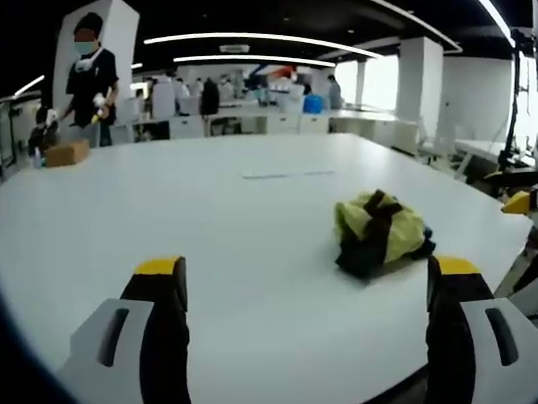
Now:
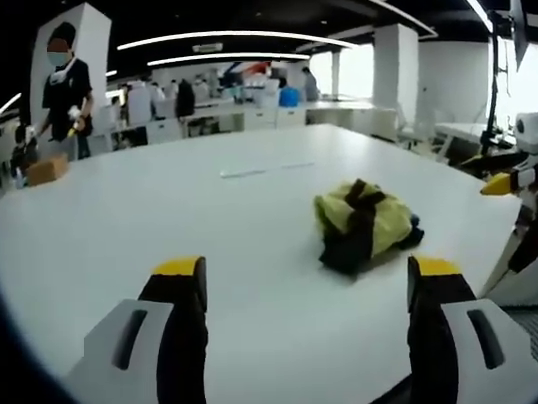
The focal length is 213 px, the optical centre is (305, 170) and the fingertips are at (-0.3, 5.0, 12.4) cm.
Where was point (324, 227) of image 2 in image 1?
[342, 232]
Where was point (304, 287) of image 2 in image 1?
[318, 289]
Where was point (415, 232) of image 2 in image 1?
[427, 244]
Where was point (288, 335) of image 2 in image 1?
[299, 331]
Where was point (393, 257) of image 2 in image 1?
[405, 265]
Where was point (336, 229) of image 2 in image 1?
[354, 235]
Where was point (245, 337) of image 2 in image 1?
[255, 332]
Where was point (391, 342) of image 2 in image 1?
[397, 344]
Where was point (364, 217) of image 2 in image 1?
[381, 226]
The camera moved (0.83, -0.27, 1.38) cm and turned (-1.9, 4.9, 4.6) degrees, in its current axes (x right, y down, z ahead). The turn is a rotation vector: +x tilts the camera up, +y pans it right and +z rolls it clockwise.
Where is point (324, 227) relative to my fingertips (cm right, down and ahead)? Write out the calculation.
In image 1: (342, 232)
Lens distortion: small
With the camera's turn undone = (342, 232) rotated by (1.9, -4.9, -4.6) degrees = (328, 221)
Disparity in y = 221 - 227 = -6 px, too small to triangulate
Estimated depth ≈ 31.6 cm
Right of the camera ≈ 3.0 cm
Down from the camera ≈ 8.7 cm
From the fingertips = (right, down, depth) - fingertips = (3.0, 8.7, 31.6) - (-0.3, 5.0, 12.4) = (3.3, 3.7, 19.2) cm
Is that point where the fingertips would close? no
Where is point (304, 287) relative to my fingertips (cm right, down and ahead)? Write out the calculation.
In image 1: (318, 289)
Lens distortion: too large to triangulate
Estimated depth ≈ 23.7 cm
Right of the camera ≈ -0.1 cm
Down from the camera ≈ 14.6 cm
From the fingertips = (right, down, depth) - fingertips = (-0.1, 14.6, 23.7) - (-0.3, 5.0, 12.4) = (0.2, 9.6, 11.3) cm
Is that point where the fingertips would close? no
